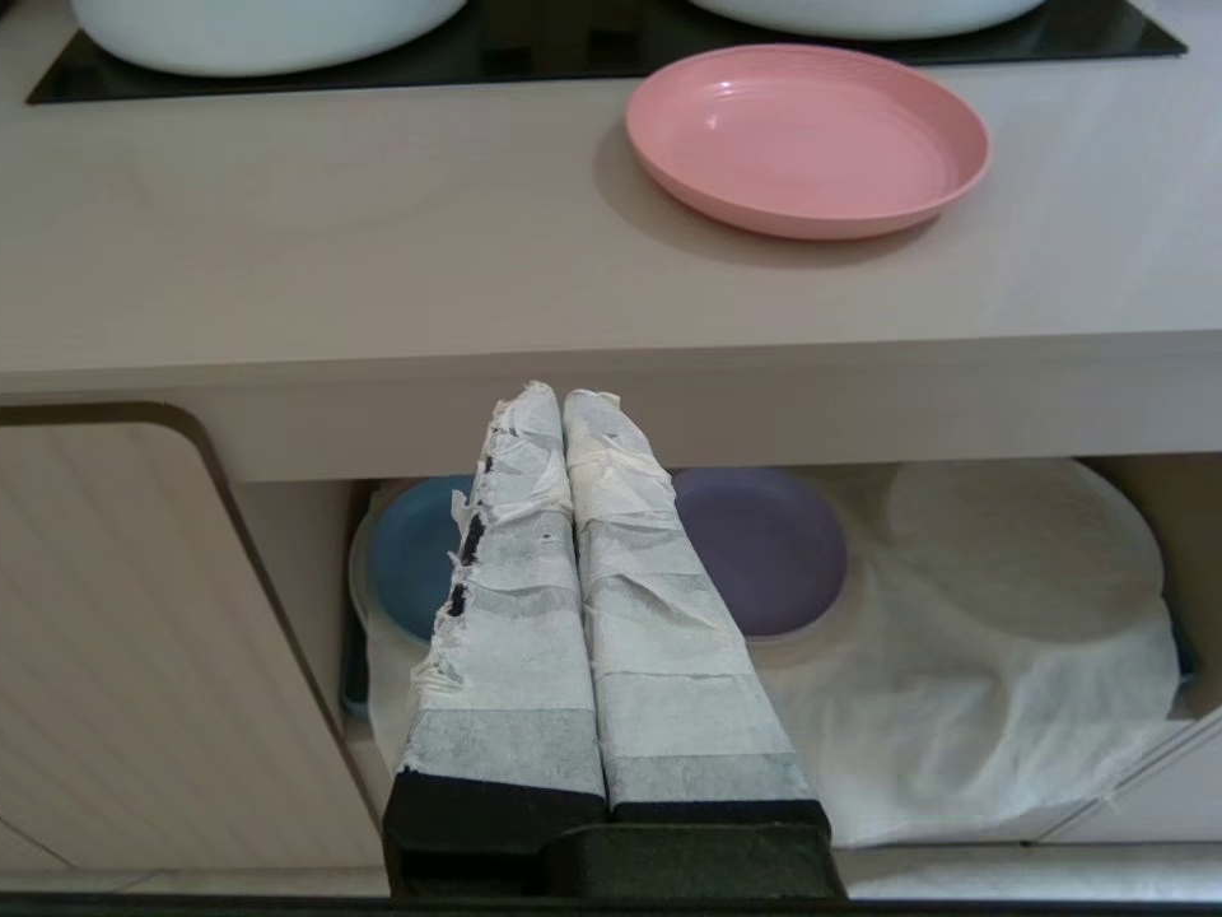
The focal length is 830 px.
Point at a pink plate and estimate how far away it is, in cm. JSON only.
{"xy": [810, 142], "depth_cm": 50.4}
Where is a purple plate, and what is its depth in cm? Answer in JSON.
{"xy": [759, 520], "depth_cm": 82.6}
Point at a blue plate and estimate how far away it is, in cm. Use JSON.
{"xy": [419, 536], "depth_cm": 82.9}
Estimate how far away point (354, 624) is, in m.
0.80
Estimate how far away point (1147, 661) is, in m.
0.74
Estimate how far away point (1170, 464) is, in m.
0.79
